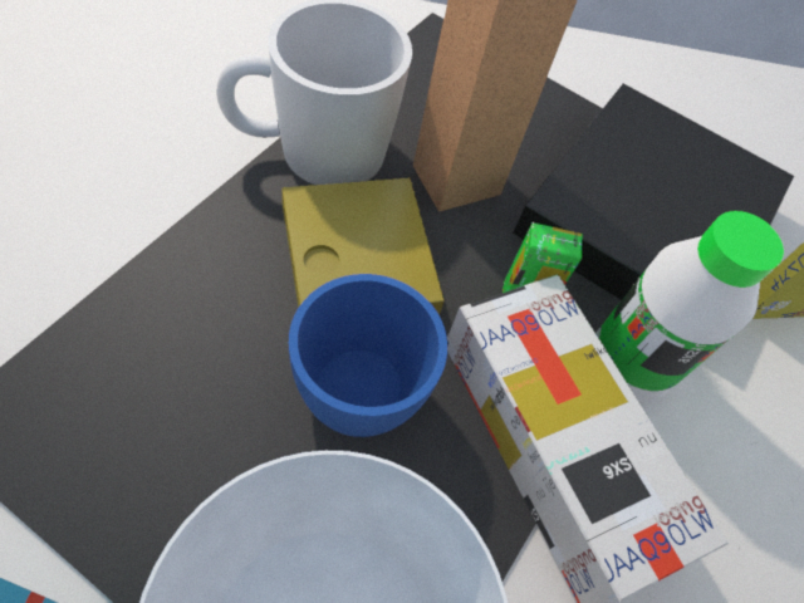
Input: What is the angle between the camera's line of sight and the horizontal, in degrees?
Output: 58
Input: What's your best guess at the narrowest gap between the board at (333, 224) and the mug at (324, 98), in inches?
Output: 0.3
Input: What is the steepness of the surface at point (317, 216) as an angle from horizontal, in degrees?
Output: 0
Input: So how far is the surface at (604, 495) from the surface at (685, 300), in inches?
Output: 3.6
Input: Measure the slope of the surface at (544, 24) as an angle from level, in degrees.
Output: 90
